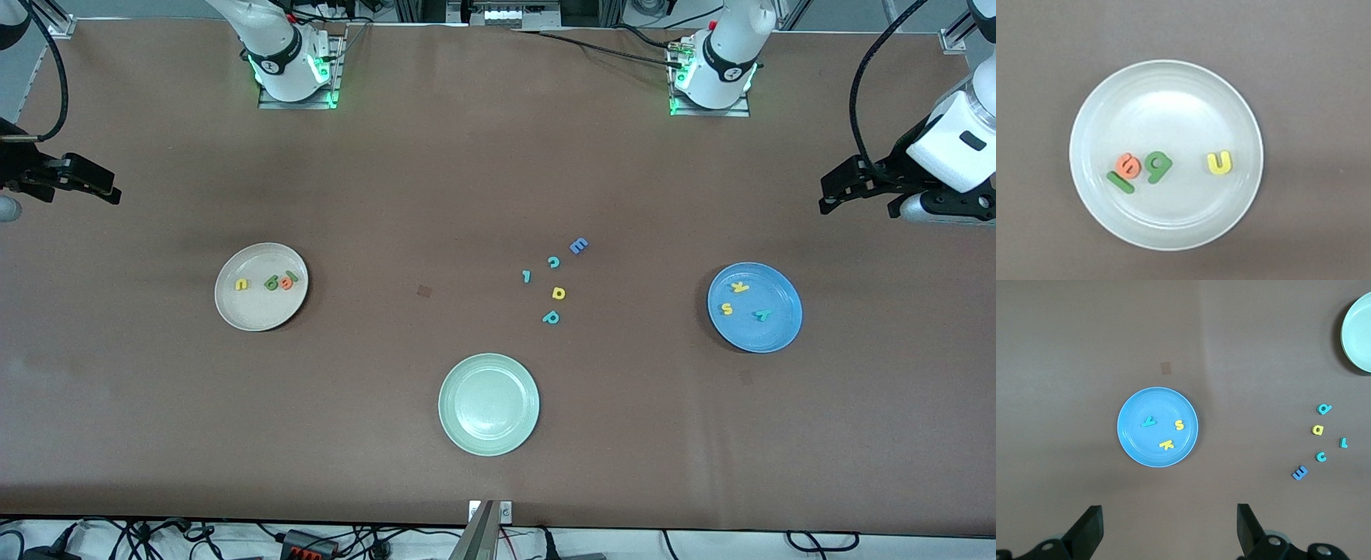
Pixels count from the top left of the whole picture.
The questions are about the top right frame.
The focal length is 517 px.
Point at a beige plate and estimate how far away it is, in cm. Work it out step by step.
Position in the image: (1167, 227)
Endpoints: (1069, 155), (1264, 155)
Apparent span = 1264 − 1069 = 195 px
True span ≈ 19.9 cm
Distance from the camera = focal length × true span ÷ apparent span = 517 × 19.9 ÷ 195 = 52.8 cm
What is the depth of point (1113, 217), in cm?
54.7
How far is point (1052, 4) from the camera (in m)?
0.519
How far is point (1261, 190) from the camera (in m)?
0.554
